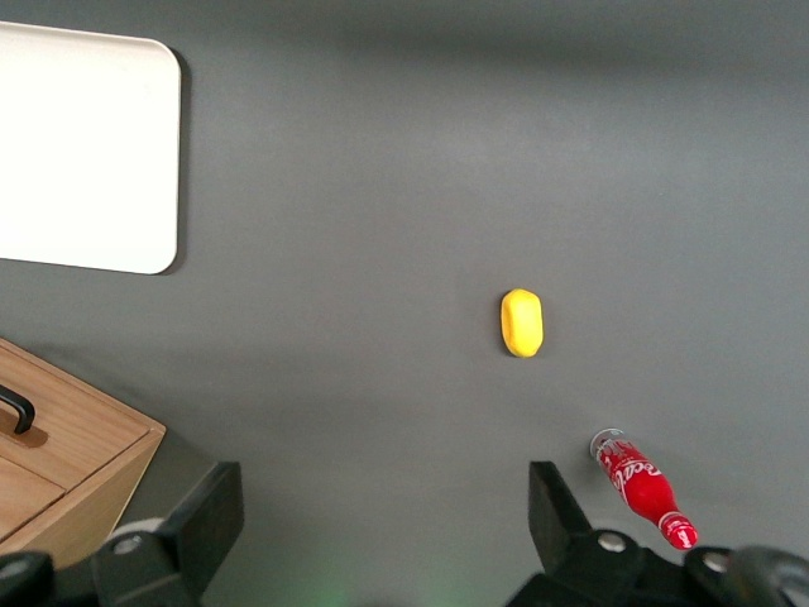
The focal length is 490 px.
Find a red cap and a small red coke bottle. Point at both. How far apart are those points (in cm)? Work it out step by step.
Red cap: at (678, 530), depth ≈ 45.5 cm
Small red coke bottle: at (636, 477), depth ≈ 52.4 cm
Gap in the image plane ≈ 2.7 cm
Depth gap = 52.4 - 45.5 = 6.9 cm
Total distance = √(gap in the image plane² + depth gap²) = √(2.7² + 6.9²) = 7.4 cm
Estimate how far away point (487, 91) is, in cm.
55.7
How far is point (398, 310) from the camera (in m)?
0.603
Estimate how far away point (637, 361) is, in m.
0.614
